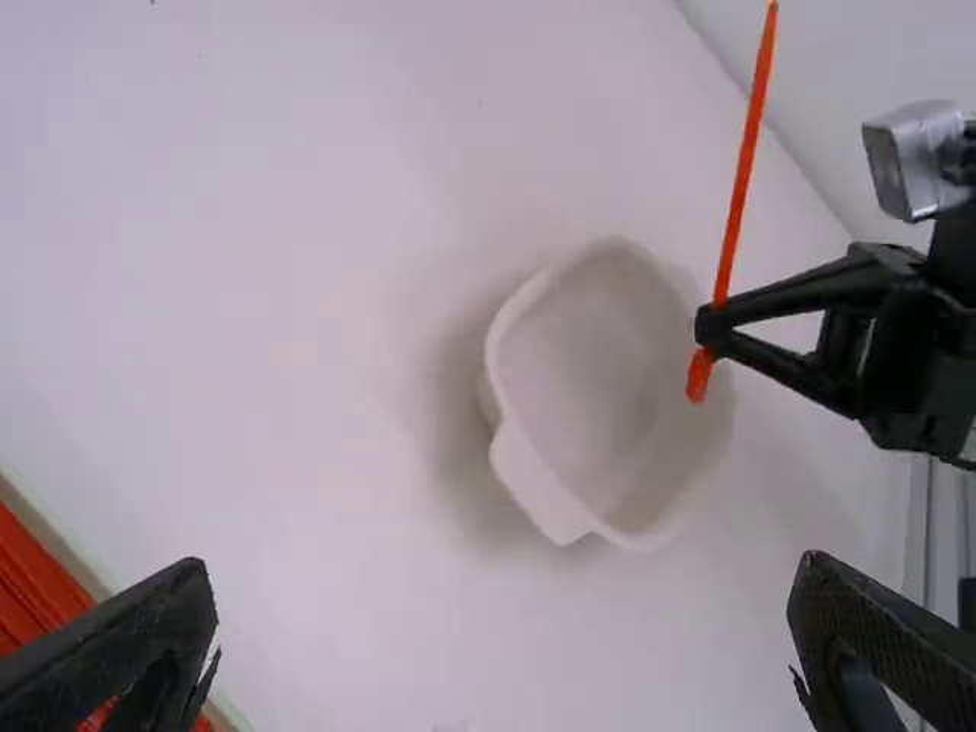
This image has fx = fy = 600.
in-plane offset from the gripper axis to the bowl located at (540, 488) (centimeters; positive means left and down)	(-1.7, 8.8)
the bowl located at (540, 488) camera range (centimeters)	26.0
